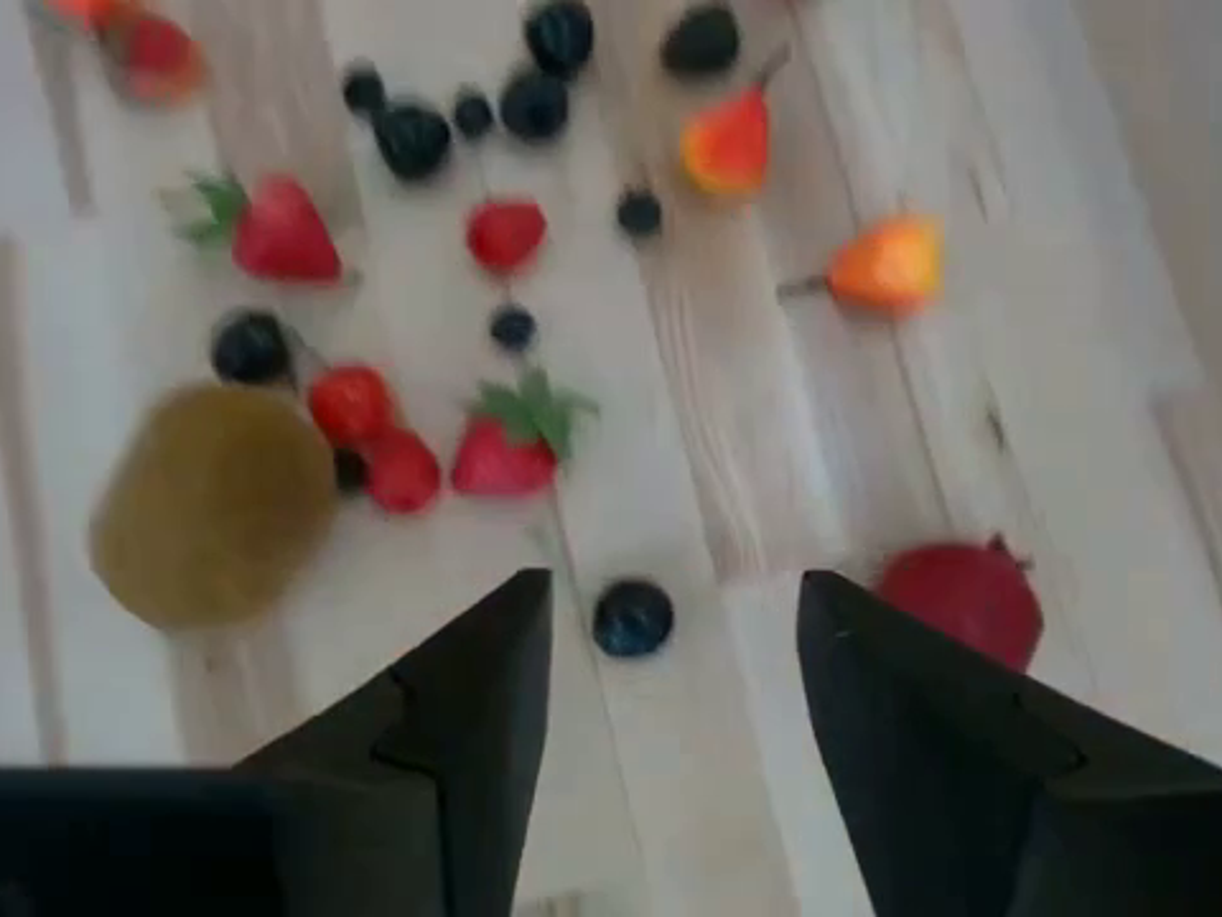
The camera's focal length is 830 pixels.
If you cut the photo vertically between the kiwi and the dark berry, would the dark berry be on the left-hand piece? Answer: no
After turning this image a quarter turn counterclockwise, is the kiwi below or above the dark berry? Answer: below
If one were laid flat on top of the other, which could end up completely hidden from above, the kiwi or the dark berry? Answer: the dark berry
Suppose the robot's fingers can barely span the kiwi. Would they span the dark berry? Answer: yes
